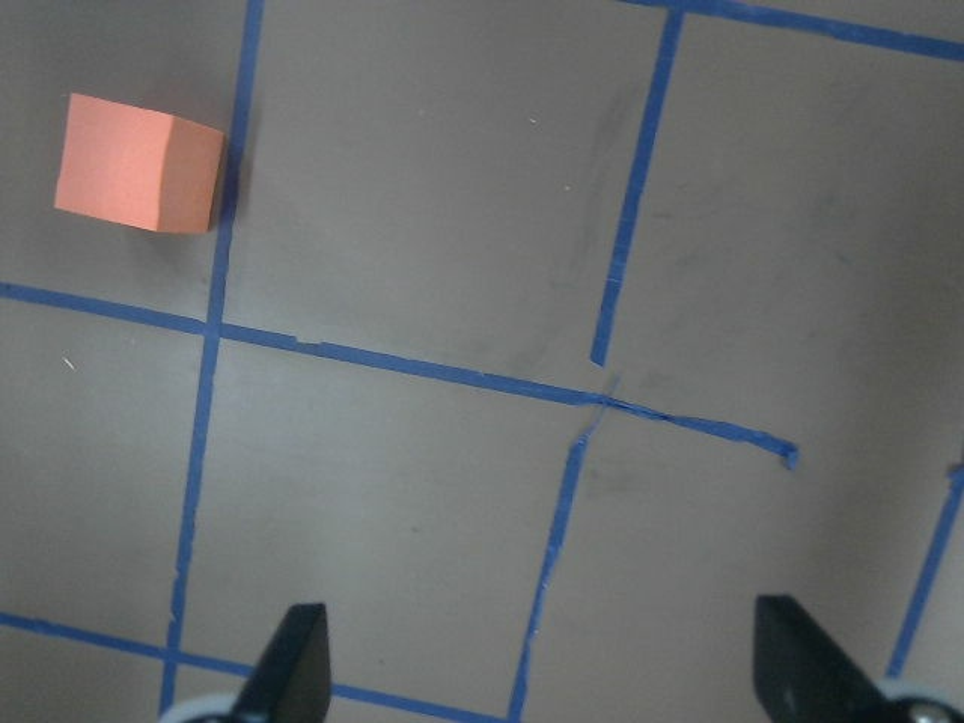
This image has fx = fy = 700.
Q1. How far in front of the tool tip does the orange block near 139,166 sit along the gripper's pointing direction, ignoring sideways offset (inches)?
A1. 8.9

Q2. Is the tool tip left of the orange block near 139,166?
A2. no

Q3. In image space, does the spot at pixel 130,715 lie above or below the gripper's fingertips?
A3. below

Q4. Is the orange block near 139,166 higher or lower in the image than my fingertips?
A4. higher

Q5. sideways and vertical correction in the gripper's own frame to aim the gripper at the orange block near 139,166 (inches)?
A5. 7.8 to the left / 5.5 up

